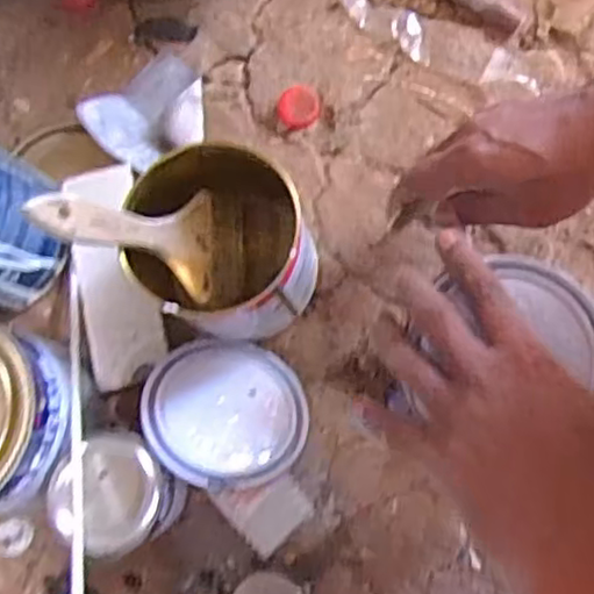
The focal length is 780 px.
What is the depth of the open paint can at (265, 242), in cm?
51.3
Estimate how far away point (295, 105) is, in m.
0.581
